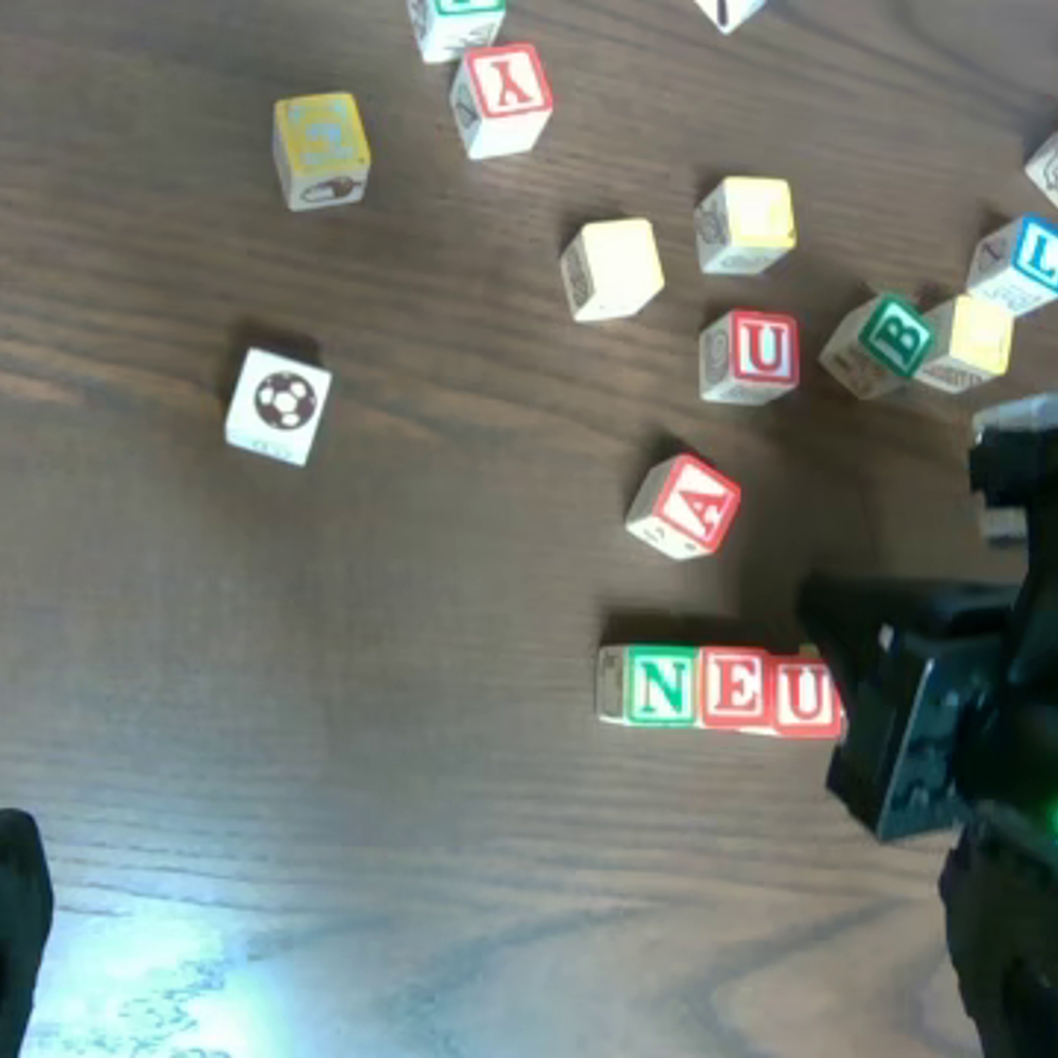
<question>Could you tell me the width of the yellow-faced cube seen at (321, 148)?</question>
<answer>About 1.3 inches.</answer>
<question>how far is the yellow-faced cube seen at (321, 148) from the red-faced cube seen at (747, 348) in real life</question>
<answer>About 7.2 inches.</answer>
